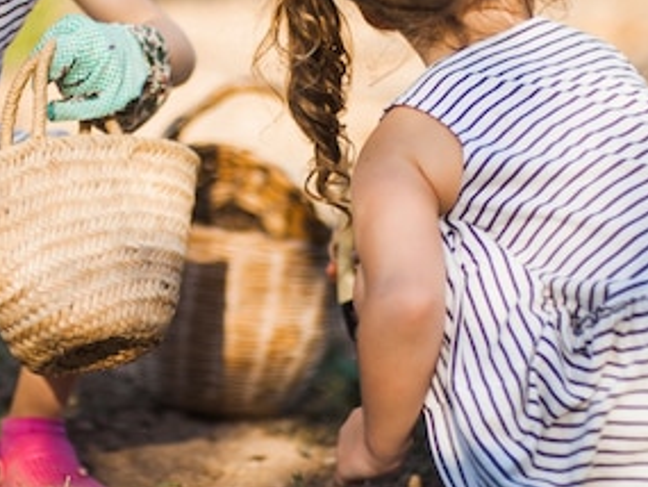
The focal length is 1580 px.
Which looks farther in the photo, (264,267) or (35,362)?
(264,267)

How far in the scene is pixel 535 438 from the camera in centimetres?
207

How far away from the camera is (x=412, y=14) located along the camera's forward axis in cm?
226

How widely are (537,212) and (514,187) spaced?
4cm

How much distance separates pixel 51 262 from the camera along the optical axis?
7.43ft

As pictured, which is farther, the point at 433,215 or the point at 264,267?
the point at 264,267

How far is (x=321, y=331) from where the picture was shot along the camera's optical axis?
332cm

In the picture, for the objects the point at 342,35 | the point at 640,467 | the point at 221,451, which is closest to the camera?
the point at 640,467

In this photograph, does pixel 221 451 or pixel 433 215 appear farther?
pixel 221 451

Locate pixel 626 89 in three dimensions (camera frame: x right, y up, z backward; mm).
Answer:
(413, 211, -2212)

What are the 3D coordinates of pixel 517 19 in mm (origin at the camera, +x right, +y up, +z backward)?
(277, 323, -2310)

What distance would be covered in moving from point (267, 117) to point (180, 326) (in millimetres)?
2932

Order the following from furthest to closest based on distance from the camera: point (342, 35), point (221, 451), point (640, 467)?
point (221, 451) → point (342, 35) → point (640, 467)

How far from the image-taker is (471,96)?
214 cm

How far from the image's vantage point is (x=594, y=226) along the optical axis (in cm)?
211

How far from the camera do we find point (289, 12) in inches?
97.7

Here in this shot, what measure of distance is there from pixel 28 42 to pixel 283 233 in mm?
3869

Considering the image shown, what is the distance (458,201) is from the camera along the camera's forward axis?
216cm

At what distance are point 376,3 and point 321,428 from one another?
4.01 ft

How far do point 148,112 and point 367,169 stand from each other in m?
0.66

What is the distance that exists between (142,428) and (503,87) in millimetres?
1408

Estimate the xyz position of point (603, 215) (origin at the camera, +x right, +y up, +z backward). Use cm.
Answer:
(37, 4, -211)

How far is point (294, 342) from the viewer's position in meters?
3.26
